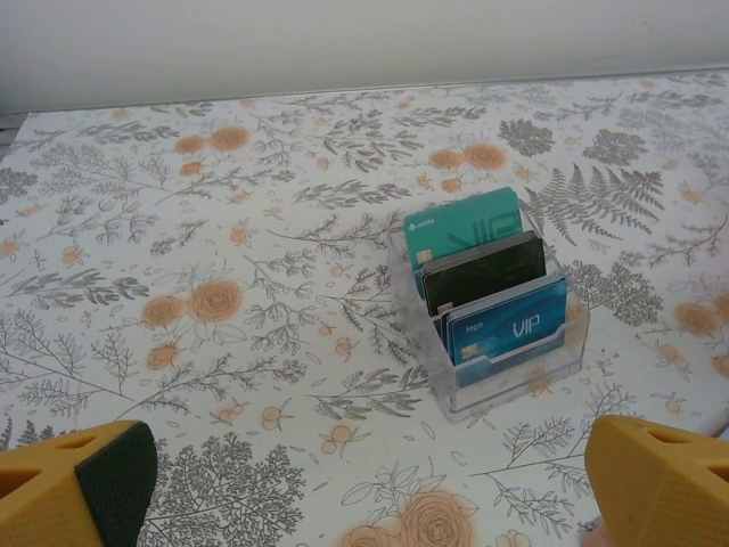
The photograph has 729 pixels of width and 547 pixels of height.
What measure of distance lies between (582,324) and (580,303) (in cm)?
2.4

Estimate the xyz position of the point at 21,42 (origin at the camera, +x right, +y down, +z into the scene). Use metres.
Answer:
(-0.379, -0.259, 0.498)

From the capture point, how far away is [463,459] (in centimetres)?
27.8

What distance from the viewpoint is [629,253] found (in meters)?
0.377

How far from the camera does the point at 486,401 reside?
0.963 feet

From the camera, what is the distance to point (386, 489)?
268 mm

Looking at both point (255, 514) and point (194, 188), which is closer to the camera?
point (255, 514)

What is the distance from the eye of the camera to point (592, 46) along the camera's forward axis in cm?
56.6

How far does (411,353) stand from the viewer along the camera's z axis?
12.63 inches

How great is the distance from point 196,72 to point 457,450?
0.512 m

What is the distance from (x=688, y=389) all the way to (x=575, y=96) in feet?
1.170

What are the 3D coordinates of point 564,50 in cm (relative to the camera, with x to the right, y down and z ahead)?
(26.2, -28.5, 56.8)

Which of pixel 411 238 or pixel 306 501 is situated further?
pixel 411 238

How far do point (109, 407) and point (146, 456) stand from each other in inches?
9.62

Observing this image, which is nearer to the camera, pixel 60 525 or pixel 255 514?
pixel 60 525

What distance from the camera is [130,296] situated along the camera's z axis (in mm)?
350

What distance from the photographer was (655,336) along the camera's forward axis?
0.330 metres

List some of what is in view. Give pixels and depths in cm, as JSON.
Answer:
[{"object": "rack", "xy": [490, 376], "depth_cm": 29.4}]
